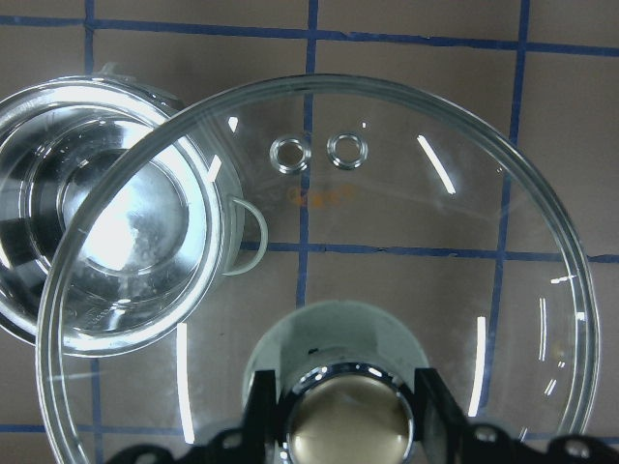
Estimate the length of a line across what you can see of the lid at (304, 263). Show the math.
Physical span ≈ 23.6 cm
Opposite edges: (49, 276), (581, 249)
Span in the image = √((581 - 49)² + (276 - 249)²) = 533 px
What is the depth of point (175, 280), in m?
0.464
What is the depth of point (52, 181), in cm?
45.4
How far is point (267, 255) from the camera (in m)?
0.525
